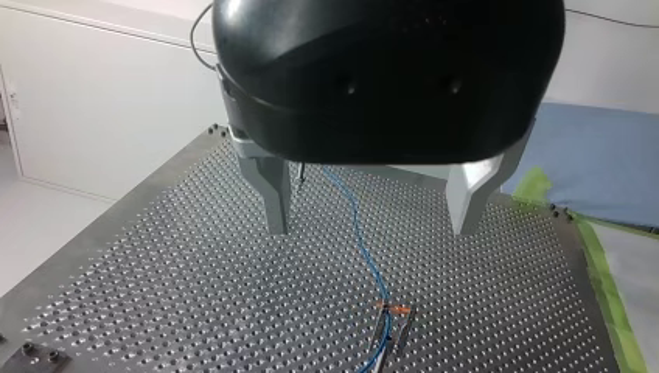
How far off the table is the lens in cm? It's 45.7 cm up.
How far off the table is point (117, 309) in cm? It's 0.0 cm up.
